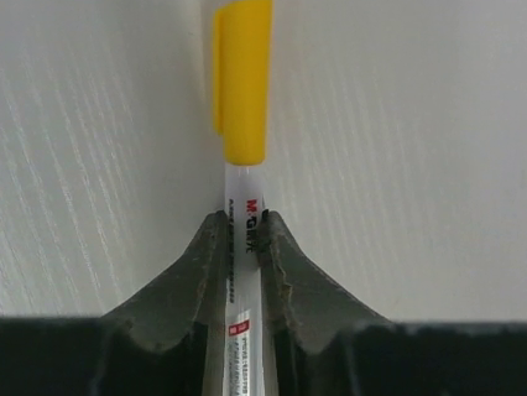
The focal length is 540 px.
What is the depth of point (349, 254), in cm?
16.7
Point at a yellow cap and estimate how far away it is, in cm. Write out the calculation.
Position in the image: (243, 17)
Edges: (213, 78), (267, 81)
Apparent span = sqrt((267 - 213)^2 + (81 - 78)^2) = 54 px
Physical span: about 1.4 cm
Distance = focal length * physical span / apparent span = 540 * 1.4 / 54 = 14.0 cm
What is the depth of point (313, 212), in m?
0.16
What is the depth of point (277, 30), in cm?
14.5
